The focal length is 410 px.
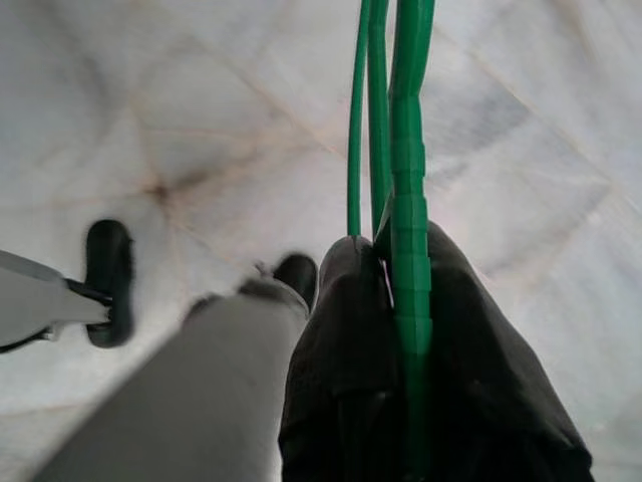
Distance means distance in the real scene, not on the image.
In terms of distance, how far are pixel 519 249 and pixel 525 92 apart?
0.244 metres

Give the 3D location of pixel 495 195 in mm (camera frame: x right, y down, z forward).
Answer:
(276, -65, 637)

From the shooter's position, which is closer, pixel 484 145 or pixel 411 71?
pixel 411 71

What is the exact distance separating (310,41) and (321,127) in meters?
0.126

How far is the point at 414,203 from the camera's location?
64 mm

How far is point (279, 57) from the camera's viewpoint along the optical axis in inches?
23.79

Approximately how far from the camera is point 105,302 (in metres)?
0.561

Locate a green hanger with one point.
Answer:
(406, 151)

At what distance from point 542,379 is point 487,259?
0.633 metres

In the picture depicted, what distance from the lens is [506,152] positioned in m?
0.632

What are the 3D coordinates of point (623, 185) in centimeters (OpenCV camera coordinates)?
(48.7, -8.3, 64.6)

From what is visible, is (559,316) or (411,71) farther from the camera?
(559,316)

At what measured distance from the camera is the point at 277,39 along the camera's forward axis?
23.72 inches

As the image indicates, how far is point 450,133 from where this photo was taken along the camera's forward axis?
24.60 inches

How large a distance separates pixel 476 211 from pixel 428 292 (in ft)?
2.041

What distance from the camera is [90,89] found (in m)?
0.598

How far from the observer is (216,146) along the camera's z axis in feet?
2.001
